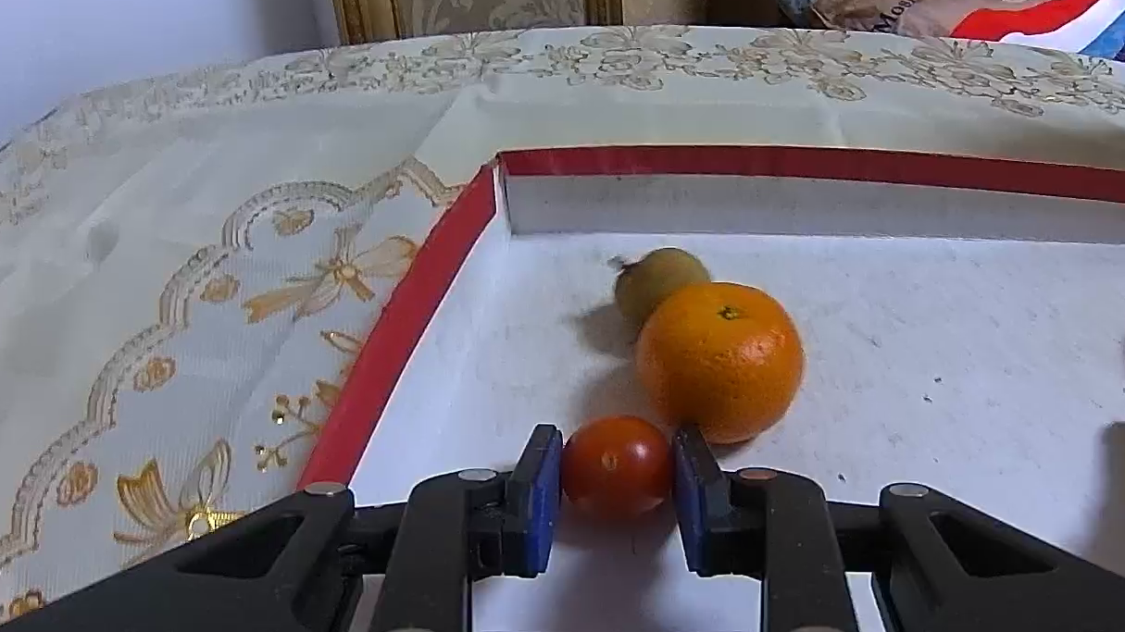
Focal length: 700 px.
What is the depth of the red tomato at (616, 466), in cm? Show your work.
Actual size ≈ 2.3 cm
Edges: (616, 415), (616, 521)
Size in the image = 521 - 415 = 106 px
Depth = focal length × actual size / size in the image = 700 × 2.3 / 106 = 15.2 cm
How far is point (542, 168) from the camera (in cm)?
25.6
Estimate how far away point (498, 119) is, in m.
0.361
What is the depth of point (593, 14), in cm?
97.6
